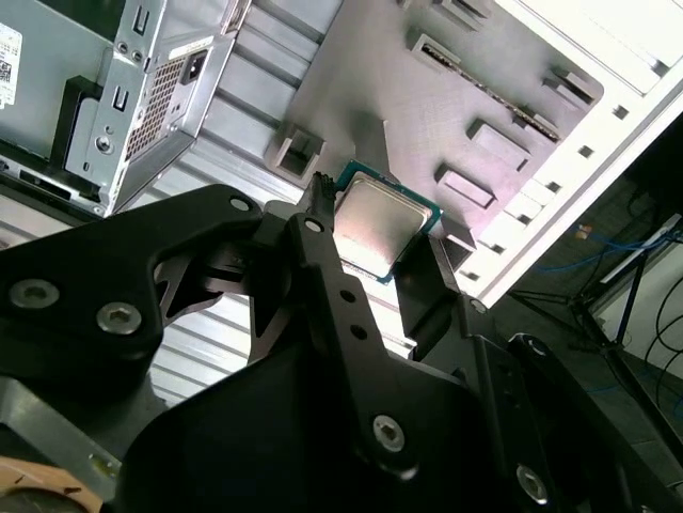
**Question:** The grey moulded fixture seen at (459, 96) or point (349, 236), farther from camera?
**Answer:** The more distant is the grey moulded fixture seen at (459, 96).

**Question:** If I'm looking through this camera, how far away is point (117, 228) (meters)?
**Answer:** The depth is 0.084 m.

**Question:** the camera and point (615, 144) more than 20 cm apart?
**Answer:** yes

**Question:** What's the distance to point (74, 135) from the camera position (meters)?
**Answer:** Approximately 0.211 m.

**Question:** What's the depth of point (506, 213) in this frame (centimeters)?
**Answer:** Close to 41.3 cm.

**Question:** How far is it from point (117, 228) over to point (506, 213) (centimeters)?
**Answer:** Around 39.0 cm.

